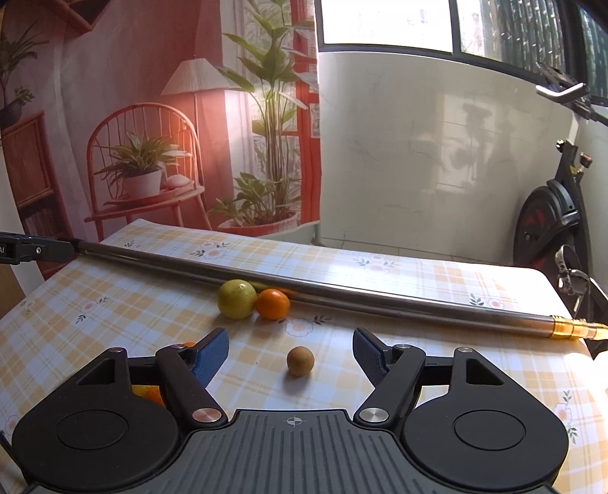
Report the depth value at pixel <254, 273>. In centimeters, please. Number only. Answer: 36.8
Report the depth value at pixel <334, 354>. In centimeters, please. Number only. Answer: 28.4
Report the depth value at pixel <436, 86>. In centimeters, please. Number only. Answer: 96.7
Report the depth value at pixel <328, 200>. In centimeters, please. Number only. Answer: 142.9
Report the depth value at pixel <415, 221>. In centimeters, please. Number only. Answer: 134.5
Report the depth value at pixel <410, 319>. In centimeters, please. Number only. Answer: 31.0
